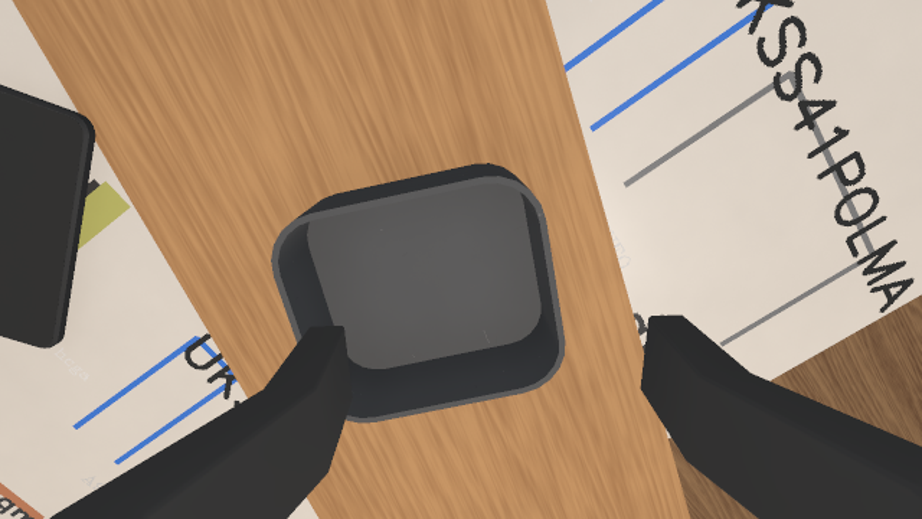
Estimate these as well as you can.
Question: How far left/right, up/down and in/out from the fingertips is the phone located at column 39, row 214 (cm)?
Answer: 24.4 cm to the left, then 0.4 cm up, then 15.2 cm forward

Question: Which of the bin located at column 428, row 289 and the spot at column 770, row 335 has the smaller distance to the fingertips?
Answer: The bin located at column 428, row 289

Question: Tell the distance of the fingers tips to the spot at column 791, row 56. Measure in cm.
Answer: 25.8 cm

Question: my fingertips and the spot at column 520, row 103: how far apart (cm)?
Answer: 17.9 cm

